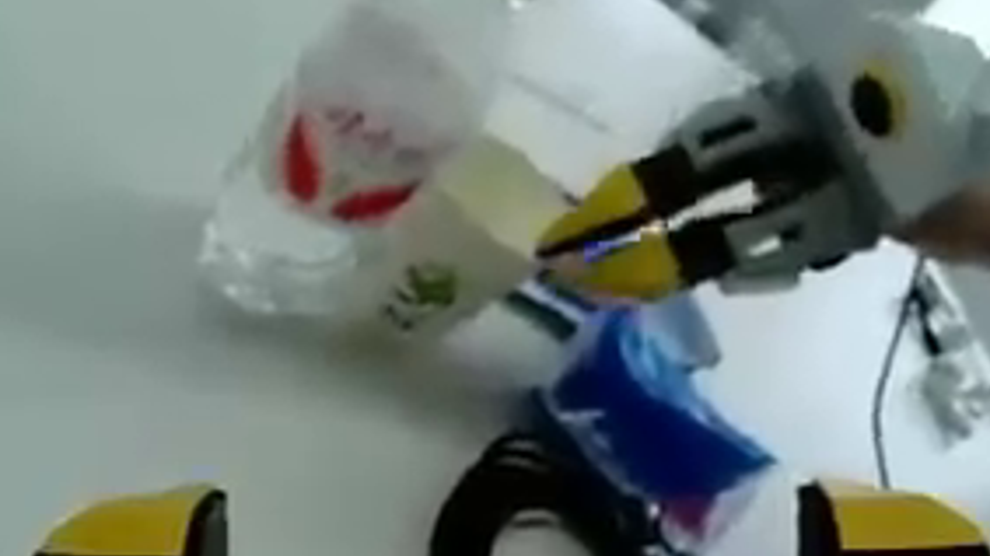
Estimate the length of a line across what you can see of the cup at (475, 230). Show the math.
Actual span ≈ 9.4 cm
Endpoints: (378, 328), (536, 170)
Span in pixels = √((536 − 378)² + (328 − 170)²) = 223 px
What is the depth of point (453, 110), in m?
0.223
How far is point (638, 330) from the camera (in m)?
0.406
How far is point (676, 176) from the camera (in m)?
0.279
